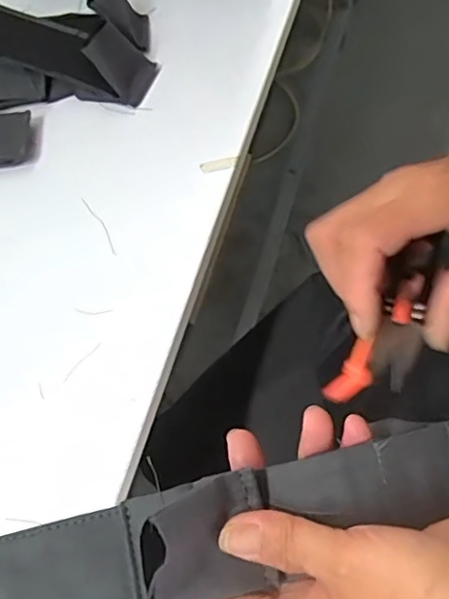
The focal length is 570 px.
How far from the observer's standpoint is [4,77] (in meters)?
0.471

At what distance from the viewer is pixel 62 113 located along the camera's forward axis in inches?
18.29

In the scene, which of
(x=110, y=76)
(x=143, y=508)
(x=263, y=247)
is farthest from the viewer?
(x=263, y=247)

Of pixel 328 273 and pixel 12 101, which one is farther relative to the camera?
pixel 12 101

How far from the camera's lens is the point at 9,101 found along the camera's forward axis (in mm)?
468

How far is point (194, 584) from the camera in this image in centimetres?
21.2

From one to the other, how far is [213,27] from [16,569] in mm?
436

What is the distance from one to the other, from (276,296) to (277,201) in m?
0.198

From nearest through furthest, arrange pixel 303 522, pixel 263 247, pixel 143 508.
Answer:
pixel 303 522, pixel 143 508, pixel 263 247

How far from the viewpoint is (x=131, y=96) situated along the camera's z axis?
0.454 metres

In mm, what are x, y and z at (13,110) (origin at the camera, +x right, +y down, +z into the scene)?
(-168, -151, 468)

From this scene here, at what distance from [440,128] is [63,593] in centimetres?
155.9

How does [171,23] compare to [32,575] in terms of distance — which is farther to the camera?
[171,23]

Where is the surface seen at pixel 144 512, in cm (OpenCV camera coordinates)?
(-3.3, 9.0, 24.3)

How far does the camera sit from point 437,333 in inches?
8.94

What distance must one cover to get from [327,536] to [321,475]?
0.030 m

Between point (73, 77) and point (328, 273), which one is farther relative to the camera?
point (73, 77)

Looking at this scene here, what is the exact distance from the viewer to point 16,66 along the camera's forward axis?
473 mm

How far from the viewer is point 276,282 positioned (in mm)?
1204

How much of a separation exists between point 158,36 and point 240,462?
0.381 m

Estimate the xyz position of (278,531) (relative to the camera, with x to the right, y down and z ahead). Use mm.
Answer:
(21, 89, 216)

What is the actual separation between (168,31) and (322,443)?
392 mm

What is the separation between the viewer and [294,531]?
21.4 cm
